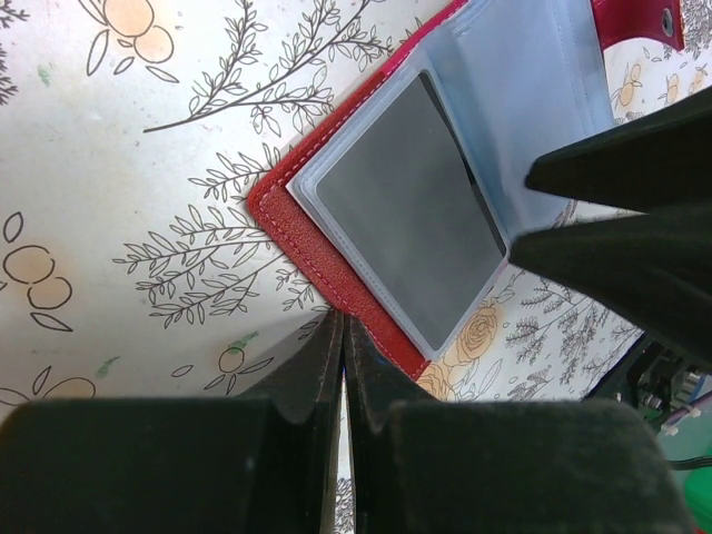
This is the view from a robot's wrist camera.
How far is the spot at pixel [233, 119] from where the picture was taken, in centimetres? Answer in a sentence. Measured from the camera, the spot at pixel [233, 119] is 11.4 centimetres away.
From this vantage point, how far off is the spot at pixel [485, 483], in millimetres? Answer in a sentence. The camera sees the spot at pixel [485, 483] at a depth of 30 millimetres.
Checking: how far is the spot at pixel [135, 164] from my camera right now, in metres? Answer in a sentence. Relative to the camera, the spot at pixel [135, 164] sits at a depth of 0.105 metres.
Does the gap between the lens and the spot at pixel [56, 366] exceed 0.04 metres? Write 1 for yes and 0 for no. 1
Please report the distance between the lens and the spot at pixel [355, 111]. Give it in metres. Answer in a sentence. The z-distance from the camera to the spot at pixel [355, 111] is 0.128 metres.
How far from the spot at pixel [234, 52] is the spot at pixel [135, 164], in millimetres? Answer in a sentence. The estimated distance from the spot at pixel [234, 52] to the spot at pixel [135, 164] is 38 millimetres.
